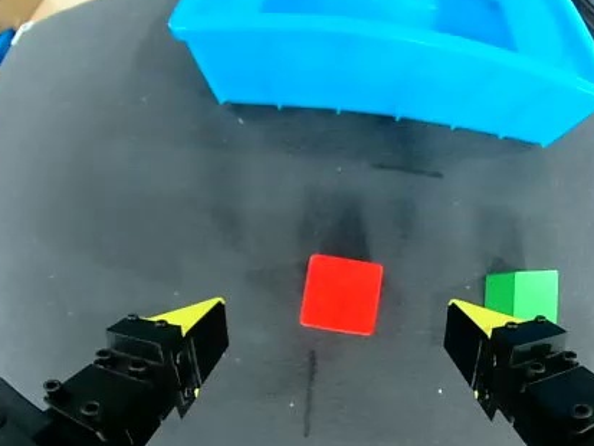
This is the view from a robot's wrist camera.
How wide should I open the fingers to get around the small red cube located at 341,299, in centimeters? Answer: Roughly 2.9 cm
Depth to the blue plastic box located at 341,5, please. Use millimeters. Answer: Roughly 198 mm
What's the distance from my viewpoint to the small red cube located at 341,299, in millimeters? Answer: Roughly 115 mm
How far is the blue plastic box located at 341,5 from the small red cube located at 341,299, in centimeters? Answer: Roughly 20.2 cm
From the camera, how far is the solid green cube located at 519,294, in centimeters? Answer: Roughly 11.9 cm
